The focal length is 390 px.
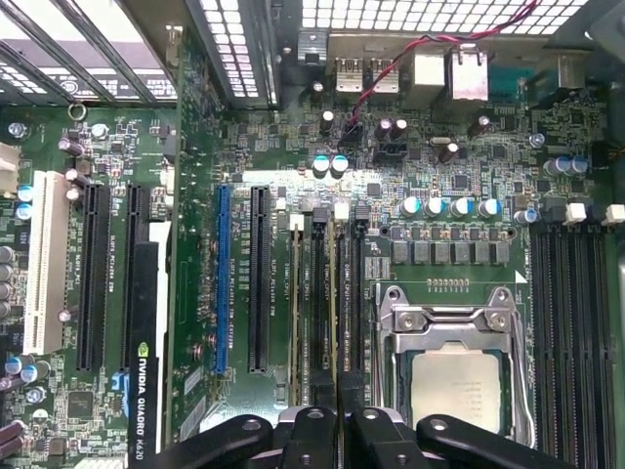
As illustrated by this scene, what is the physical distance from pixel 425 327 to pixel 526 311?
5.5cm

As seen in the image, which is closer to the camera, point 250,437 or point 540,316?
point 250,437

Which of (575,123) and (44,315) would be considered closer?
(44,315)

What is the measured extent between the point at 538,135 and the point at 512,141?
13 mm

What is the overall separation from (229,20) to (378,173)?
10.2cm

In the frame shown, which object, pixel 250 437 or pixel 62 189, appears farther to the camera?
pixel 62 189

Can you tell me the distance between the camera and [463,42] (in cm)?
17.2

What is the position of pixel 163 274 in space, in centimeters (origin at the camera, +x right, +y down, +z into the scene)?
(-4.8, 1.1, 12.5)

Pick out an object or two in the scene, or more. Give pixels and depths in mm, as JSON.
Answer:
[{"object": "CPU socket", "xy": [458, 366], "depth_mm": 187}, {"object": "motherboard", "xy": [439, 166], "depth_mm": 202}]

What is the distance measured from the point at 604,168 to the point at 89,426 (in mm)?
296

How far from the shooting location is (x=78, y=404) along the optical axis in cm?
18.6

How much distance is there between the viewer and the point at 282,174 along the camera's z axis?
0.653 ft

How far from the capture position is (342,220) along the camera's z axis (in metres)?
0.182

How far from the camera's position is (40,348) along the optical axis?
0.174 meters

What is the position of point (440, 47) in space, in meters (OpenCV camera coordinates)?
(0.059, -0.088, 0.175)

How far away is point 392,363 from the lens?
0.621 feet

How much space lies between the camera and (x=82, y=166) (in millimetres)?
194

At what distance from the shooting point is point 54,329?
181 millimetres
